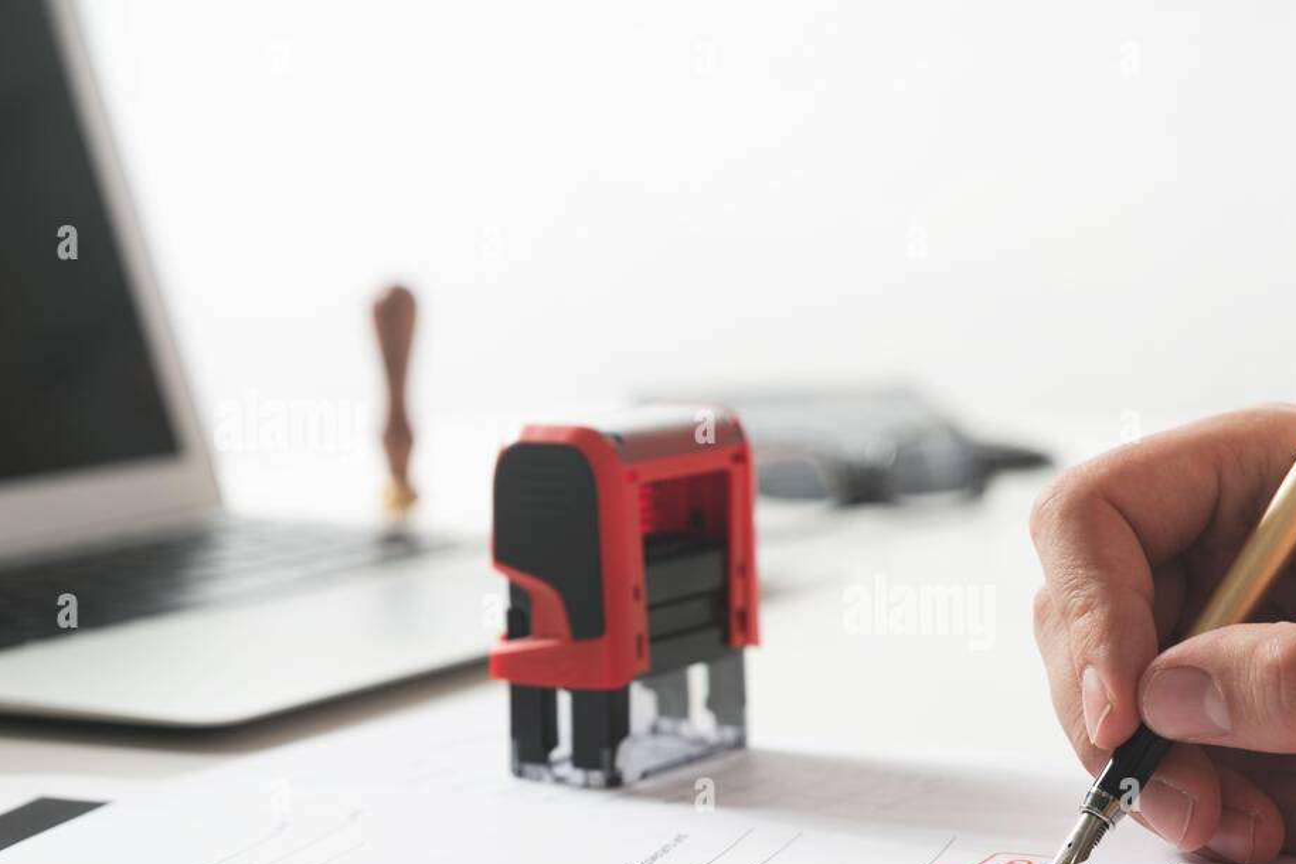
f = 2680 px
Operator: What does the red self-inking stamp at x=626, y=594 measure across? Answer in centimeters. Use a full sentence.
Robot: The width across the red self-inking stamp at x=626, y=594 works out to 5.0 centimeters.
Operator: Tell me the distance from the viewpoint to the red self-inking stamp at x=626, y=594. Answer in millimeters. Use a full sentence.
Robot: From the viewpoint of this photo, the red self-inking stamp at x=626, y=594 is 499 millimeters away.
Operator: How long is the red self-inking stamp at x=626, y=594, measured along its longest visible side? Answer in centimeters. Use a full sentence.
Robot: The object referred to as the red self-inking stamp at x=626, y=594 is roughly 7.1 centimeters long.
